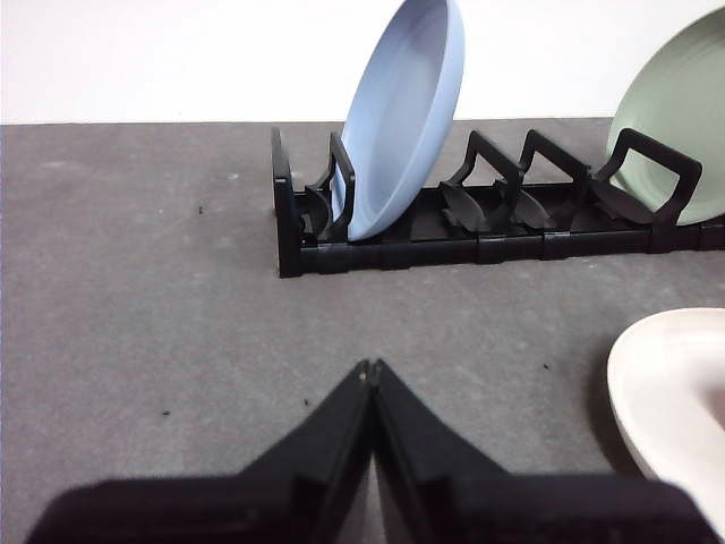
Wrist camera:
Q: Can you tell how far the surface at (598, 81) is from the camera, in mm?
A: About 789 mm.
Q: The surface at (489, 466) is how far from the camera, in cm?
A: Approximately 8.1 cm.
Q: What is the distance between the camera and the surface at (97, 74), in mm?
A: Looks like 645 mm.
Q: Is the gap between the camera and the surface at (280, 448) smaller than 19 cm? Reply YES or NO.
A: YES
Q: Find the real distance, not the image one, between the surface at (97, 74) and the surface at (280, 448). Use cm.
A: 70.3 cm
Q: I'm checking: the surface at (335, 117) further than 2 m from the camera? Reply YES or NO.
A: NO
